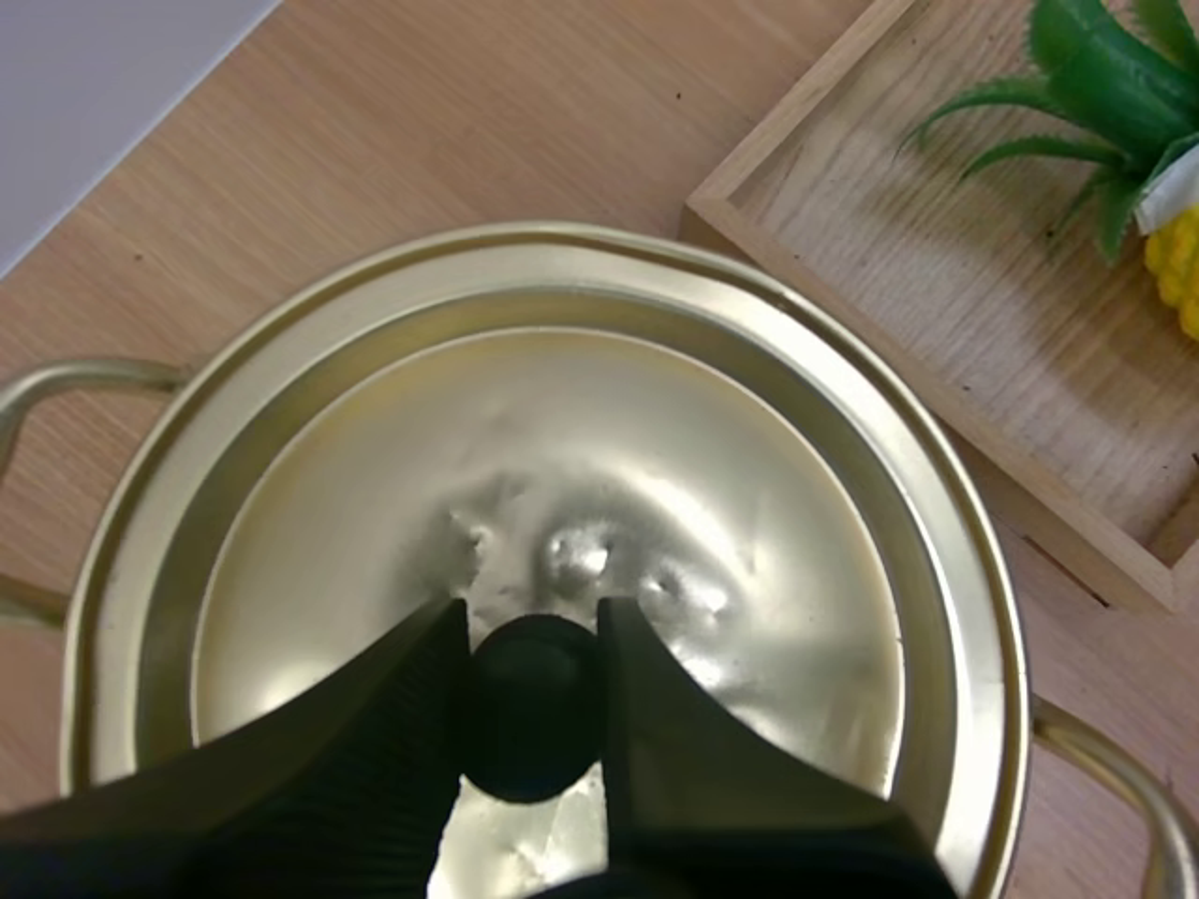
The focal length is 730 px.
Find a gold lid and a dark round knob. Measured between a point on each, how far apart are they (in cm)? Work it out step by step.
Gold lid: pixel (583, 469), depth: about 14.1 cm
Dark round knob: pixel (529, 736), depth: about 11.3 cm
Offset across the image: about 4.1 cm
Depth offset = 14.1 - 11.3 = 2.8 cm
Straight-line distance = sqrt(offset across the image^2 + depth offset^2) = sqrt(4.1^2 + 2.8^2) = 5.0 cm
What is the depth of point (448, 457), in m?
0.143
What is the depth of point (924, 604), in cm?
13.4
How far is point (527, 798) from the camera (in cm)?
11.3
